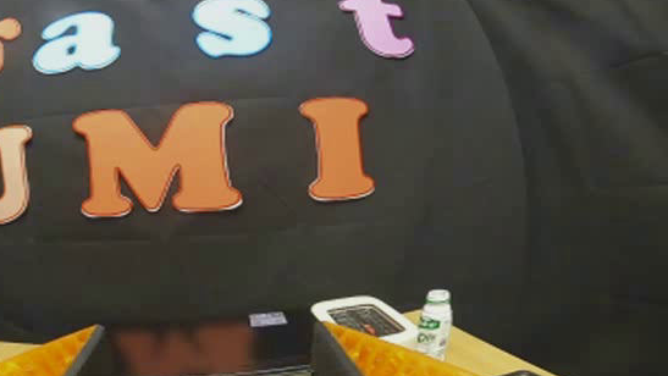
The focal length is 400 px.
Prompt: How far does the white appliance at (368, 319) sit from the spot at pixel (20, 311)?
Options: 1388 millimeters | 853 millimeters
Response: 853 millimeters

Prompt: closer to camera: the white appliance at (368, 319) or the spot at pixel (298, 144)?
Options: the spot at pixel (298, 144) | the white appliance at (368, 319)
Response: the white appliance at (368, 319)

Prompt: How far does the camera sit from the spot at pixel (470, 326)?
Options: 639 millimeters | 1060 millimeters
Response: 1060 millimeters

